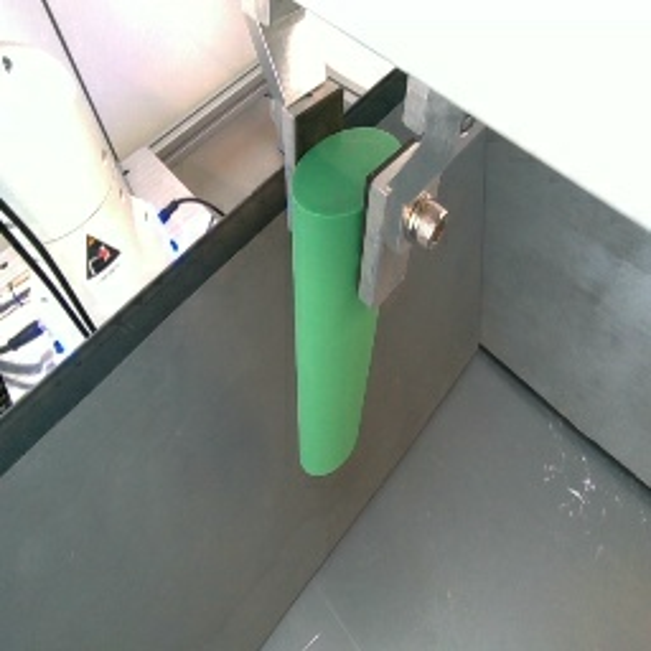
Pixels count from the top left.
200 millimeters: is the spot at 565,336 farther than that from the camera?
A: Yes
B: No
A

How far is the spot at 586,199 from the spot at 191,54?
A: 696 millimeters
B: 1141 millimeters
A

What's the distance from my viewpoint to the spot at 598,359?
A: 367 millimeters
B: 107 millimeters
C: 58 millimeters
D: 198 millimeters
A

i need the depth for the spot at 586,199
A: 205 millimeters
B: 367 millimeters
B

In three-dimensional space, how far apart are the spot at 598,359 and the spot at 428,591?
A: 444 millimeters
B: 57 millimeters
C: 113 millimeters
D: 224 millimeters
D

what is distance between the spot at 283,306 and the spot at 565,336
A: 274 millimeters
B: 177 millimeters
A

the spot at 275,573 vs the spot at 191,54, which is further away
A: the spot at 191,54
B: the spot at 275,573
A

